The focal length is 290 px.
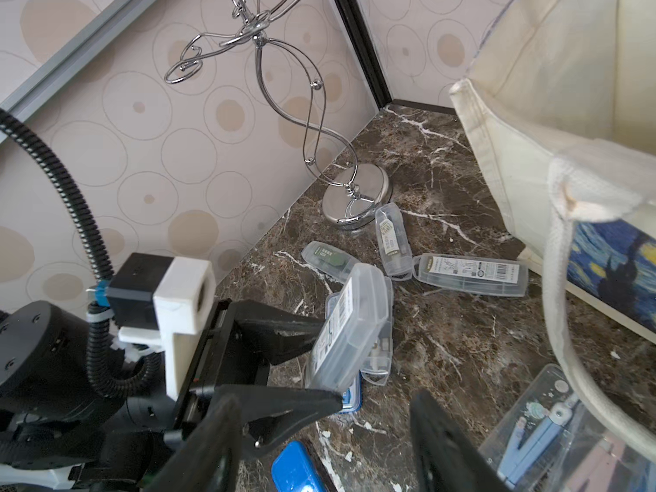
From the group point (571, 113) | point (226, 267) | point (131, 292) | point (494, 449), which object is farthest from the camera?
point (226, 267)

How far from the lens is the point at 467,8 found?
1.475 ft

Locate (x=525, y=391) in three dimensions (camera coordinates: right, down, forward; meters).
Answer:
(0.196, 0.135, 0.296)

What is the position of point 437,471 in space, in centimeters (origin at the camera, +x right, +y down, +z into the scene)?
(2.7, 5.3, 7.4)

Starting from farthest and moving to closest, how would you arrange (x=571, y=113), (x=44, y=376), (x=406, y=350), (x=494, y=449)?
(x=406, y=350) > (x=494, y=449) > (x=571, y=113) > (x=44, y=376)

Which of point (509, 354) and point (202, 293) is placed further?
point (509, 354)

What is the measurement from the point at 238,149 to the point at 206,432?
61.7 centimetres

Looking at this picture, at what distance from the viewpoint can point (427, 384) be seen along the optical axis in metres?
0.35

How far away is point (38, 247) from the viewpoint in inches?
19.84

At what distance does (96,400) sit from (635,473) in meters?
0.40

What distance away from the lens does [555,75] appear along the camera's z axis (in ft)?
0.68

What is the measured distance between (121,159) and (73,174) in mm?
75

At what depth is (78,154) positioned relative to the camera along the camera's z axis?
48.0 centimetres

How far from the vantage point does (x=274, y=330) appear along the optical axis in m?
0.23

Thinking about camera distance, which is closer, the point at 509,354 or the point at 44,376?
the point at 44,376

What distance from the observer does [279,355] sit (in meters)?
0.25

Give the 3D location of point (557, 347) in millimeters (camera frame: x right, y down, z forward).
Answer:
(151, 62, 196)

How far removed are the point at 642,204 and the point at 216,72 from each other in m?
0.61

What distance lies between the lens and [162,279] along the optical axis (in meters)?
0.15

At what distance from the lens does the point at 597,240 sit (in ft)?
0.66

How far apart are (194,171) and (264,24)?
1.071 feet

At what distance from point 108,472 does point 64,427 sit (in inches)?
8.76

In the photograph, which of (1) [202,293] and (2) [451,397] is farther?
(2) [451,397]
